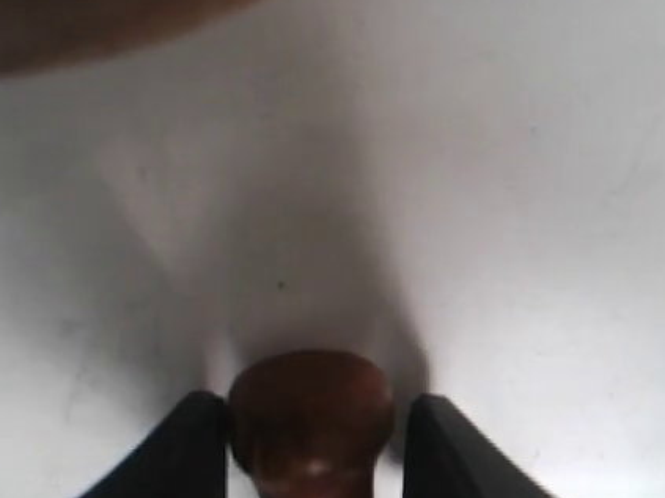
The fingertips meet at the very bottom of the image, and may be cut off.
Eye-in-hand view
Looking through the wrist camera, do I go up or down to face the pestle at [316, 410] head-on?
up

